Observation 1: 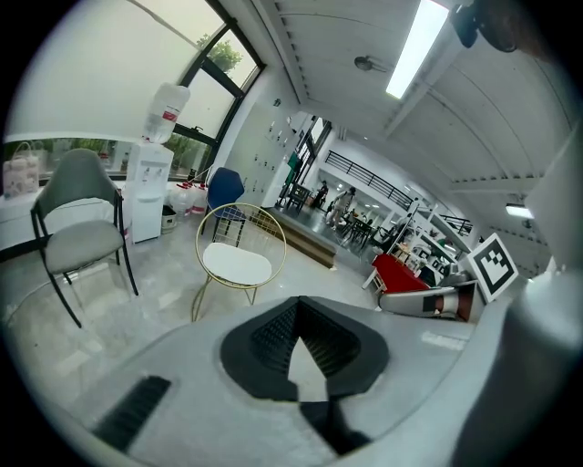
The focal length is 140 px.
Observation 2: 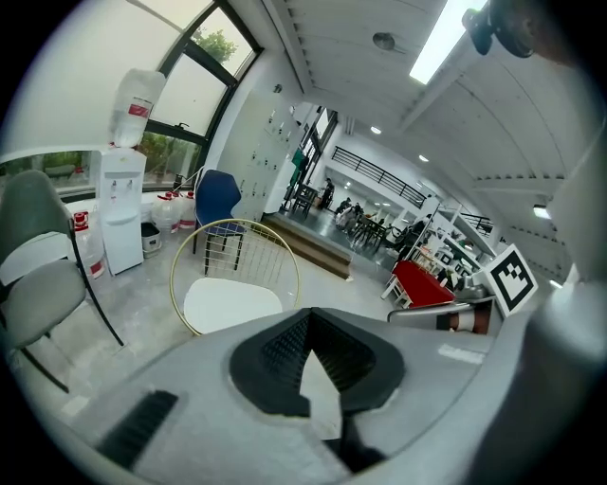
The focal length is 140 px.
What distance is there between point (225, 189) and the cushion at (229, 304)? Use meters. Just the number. 1.12
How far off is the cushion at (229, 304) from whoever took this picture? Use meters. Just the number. 0.52
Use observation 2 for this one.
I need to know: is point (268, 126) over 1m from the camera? yes
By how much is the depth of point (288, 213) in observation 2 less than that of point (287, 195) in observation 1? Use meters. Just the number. 0.80
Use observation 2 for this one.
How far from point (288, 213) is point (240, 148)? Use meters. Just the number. 1.95
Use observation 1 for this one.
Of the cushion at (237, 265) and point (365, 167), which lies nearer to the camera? cushion at (237, 265)
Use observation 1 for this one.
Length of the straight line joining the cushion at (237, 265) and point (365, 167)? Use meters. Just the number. 4.86
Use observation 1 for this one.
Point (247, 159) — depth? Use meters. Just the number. 1.71
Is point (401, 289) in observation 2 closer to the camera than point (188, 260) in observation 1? no
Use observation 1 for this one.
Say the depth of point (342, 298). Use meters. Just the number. 1.72
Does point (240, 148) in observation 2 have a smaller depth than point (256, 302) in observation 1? no
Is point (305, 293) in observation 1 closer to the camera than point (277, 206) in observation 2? yes
